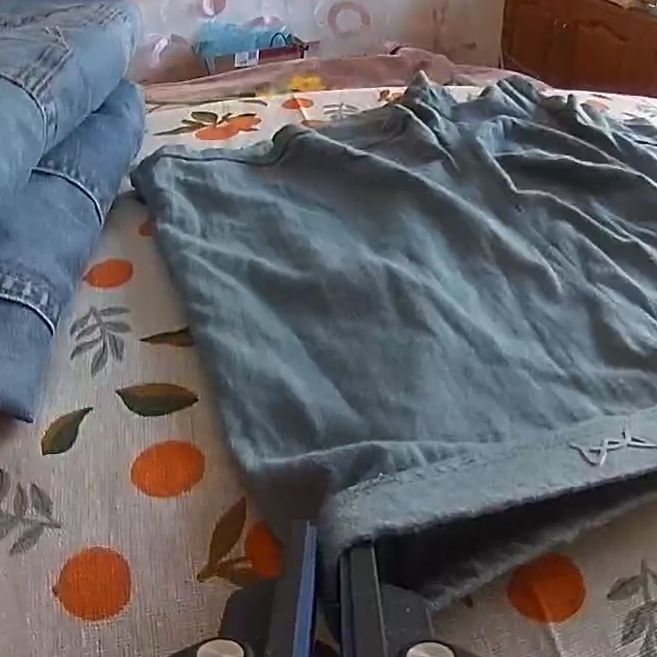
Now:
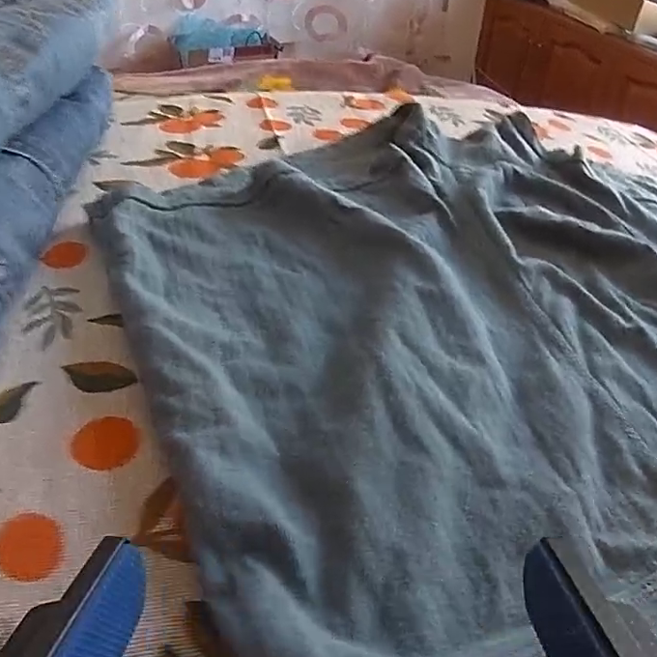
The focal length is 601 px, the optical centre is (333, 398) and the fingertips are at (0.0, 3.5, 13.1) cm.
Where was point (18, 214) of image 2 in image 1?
[58, 236]
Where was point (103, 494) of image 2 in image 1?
[171, 522]
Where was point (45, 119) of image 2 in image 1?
[77, 136]
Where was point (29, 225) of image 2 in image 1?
[71, 246]
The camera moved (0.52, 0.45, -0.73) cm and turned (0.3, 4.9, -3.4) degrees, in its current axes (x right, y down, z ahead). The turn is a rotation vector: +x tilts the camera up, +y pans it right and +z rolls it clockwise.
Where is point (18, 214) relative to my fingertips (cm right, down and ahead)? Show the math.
Match in image 1: (58, 236)
Lens distortion: too large to triangulate
Estimated depth ≈ 20.1 cm
Right of the camera ≈ -12.1 cm
Down from the camera ≈ -7.1 cm
From the fingertips = (right, down, depth) - fingertips = (-12.1, -7.1, 20.1) - (0.0, 3.5, 13.1) = (-12.1, -10.6, 7.0) cm
Between the fingers? no
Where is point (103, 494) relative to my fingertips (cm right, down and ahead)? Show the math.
Match in image 1: (171, 522)
Lens distortion: significant, but it mostly cancels in the depth
Without the rotation = (171, 522) rotated by (-0.3, -4.9, 3.4) degrees = (107, 517)
Disparity in y = 517 - 494 = 23 px
Pixels from centre = 517 - 398 = 119 px
Depth = (focal length * move down - pixels from centre * move ahead) / disparity = (601 * 0.45 - 119 * (-0.73)) / 23 = (270.45 - (-86.87)) / 23 = 357.32 / 23 = 15.5 cm
Right of the camera ≈ -6.3 cm
Down from the camera ≈ 2.6 cm
From the fingertips = (right, down, depth) - fingertips = (-6.3, 2.6, 15.5) - (0.0, 3.5, 13.1) = (-6.3, -0.9, 2.4) cm
Between the fingers? no
